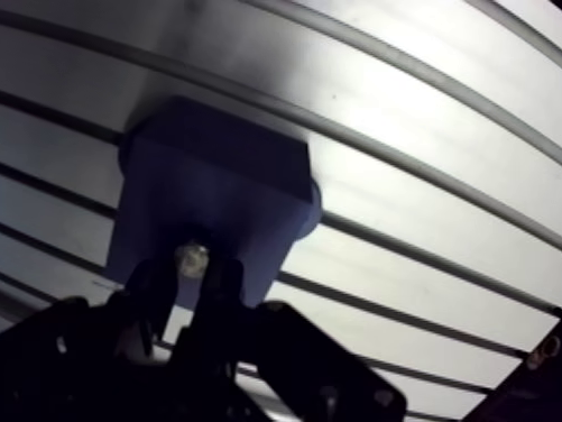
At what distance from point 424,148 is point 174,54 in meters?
0.14

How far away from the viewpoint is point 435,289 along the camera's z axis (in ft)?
0.90

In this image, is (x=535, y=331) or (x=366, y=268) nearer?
(x=366, y=268)

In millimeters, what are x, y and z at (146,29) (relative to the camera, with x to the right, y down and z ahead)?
(-69, -94, 200)

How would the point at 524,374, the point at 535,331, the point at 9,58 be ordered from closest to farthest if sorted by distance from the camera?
the point at 9,58 < the point at 535,331 < the point at 524,374

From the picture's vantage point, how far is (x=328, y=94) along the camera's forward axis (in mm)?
215

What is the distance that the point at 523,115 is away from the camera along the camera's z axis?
212 millimetres

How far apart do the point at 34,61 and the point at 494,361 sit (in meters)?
0.40

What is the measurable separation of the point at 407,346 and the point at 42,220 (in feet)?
0.91

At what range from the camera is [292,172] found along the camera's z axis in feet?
0.61

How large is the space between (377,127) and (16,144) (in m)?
0.22

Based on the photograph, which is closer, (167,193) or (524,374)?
(167,193)

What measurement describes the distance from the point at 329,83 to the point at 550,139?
13.8 centimetres

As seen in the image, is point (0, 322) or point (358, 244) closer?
point (358, 244)

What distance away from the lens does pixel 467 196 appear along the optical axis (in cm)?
24.6

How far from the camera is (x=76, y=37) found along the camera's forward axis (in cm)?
20.8

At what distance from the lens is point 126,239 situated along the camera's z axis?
0.18 meters

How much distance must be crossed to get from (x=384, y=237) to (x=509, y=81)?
122mm

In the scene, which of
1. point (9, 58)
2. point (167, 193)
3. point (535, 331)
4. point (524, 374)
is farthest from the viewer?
point (524, 374)

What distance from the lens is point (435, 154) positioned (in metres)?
0.23

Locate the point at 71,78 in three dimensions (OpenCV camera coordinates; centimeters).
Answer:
(-11.7, -7.6, 21.3)

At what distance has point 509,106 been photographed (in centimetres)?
21.0

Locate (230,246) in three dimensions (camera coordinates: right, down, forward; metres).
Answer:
(-0.021, 0.014, 0.176)
